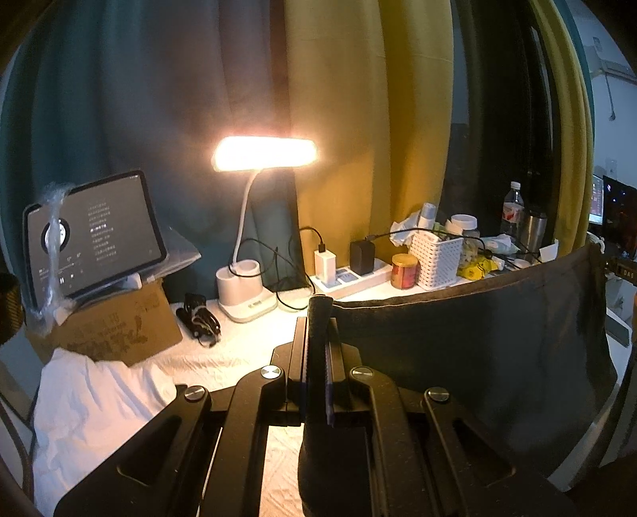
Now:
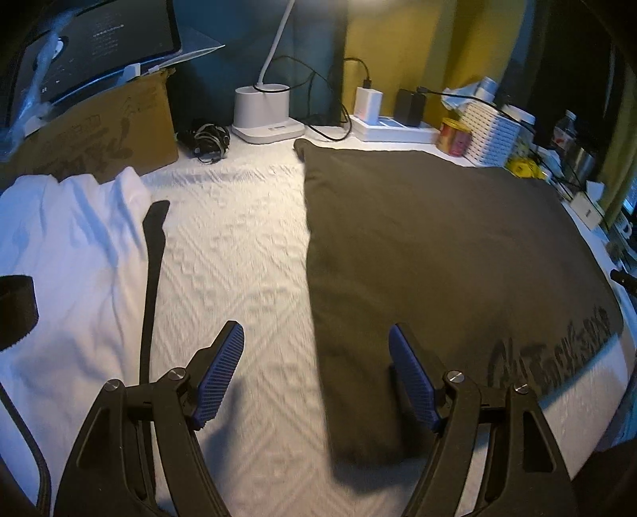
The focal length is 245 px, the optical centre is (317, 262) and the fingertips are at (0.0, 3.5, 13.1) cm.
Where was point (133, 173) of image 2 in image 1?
[157, 369]
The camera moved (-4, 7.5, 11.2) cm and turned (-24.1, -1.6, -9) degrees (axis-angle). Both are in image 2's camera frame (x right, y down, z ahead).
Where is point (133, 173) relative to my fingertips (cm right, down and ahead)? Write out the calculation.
Same point in image 1: (157, 369)
Lens distortion: too large to triangulate
Estimated depth ≈ 16.7 cm
Right of the camera ≈ -17.0 cm
Down from the camera ≈ -8.2 cm
From the fingertips = (right, down, depth) - fingertips = (-17.0, -8.2, 16.7) - (0.0, 3.5, 13.1) = (-17.0, -11.7, 3.6) cm
Would the fingertips close on that exact spot? no
